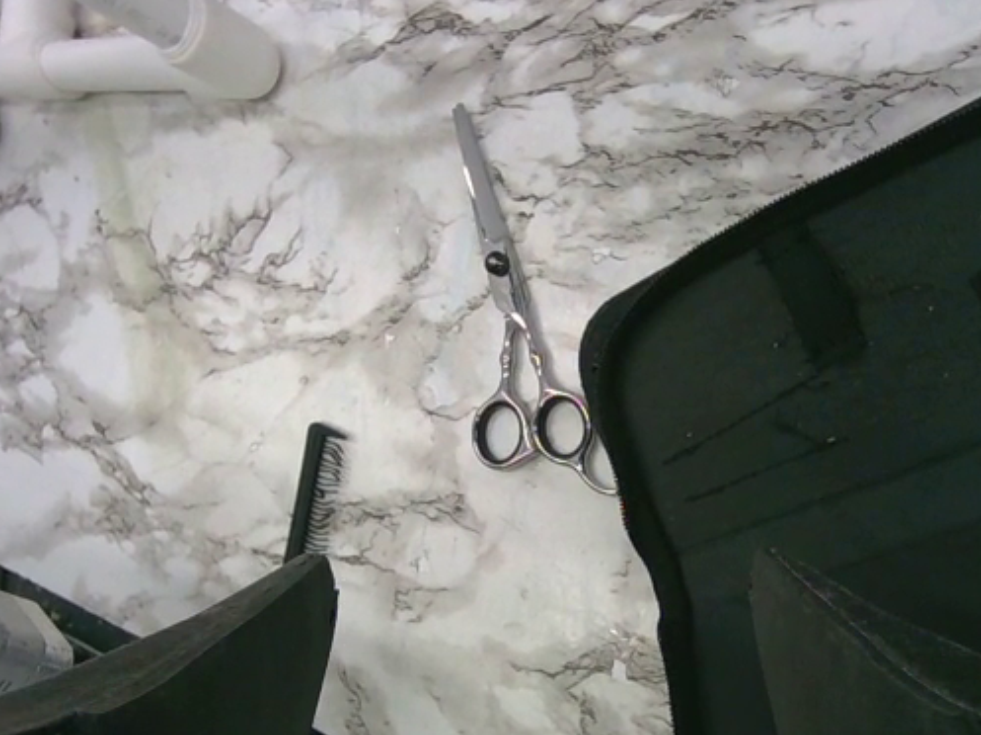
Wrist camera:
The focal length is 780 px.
The left-right offset of the plain scissors with respect to the end effector is 1.7 cm to the left.
To line the gripper up with the black comb, it needs to move 10.3 cm to the left.
The depth at the black comb is 34.2 cm.
